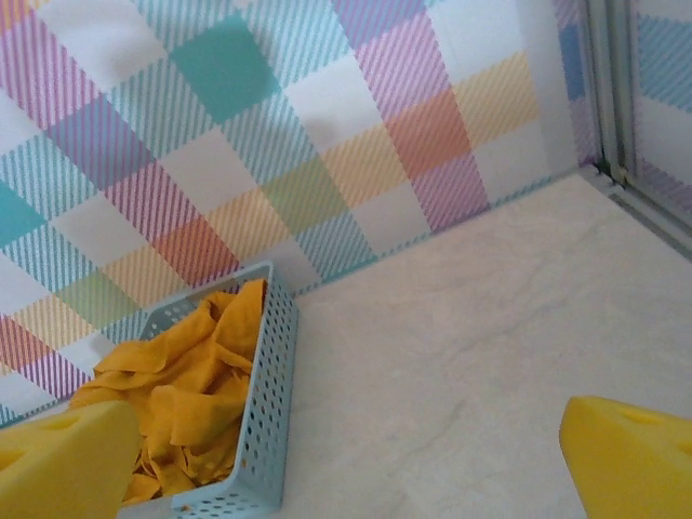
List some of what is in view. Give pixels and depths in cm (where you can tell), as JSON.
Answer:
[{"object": "basket", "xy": [265, 411], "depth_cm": 41.4}, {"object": "shirt", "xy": [184, 389]}]

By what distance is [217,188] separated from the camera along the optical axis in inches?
21.15

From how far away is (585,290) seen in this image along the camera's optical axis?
0.413 metres

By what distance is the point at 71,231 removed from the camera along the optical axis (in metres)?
0.552

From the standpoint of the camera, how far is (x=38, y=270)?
581 millimetres

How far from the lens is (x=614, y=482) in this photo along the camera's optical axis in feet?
0.249

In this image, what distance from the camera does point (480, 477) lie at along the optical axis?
0.335 meters

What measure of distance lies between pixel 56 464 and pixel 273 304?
0.444m

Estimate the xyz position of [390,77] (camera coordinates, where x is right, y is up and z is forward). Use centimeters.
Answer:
(5.6, 20.8, 48.0)

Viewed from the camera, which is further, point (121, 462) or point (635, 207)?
point (635, 207)

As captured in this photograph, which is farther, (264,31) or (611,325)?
(264,31)

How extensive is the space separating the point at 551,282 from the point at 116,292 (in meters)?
0.574

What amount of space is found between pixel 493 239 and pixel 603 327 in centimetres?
17.4

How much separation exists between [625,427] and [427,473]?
321 mm

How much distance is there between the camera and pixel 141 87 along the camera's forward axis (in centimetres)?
45.9

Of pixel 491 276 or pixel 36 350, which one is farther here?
pixel 36 350

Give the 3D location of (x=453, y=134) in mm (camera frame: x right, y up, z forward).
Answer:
(140, 157, 527)

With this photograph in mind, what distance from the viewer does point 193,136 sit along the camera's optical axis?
19.54 inches
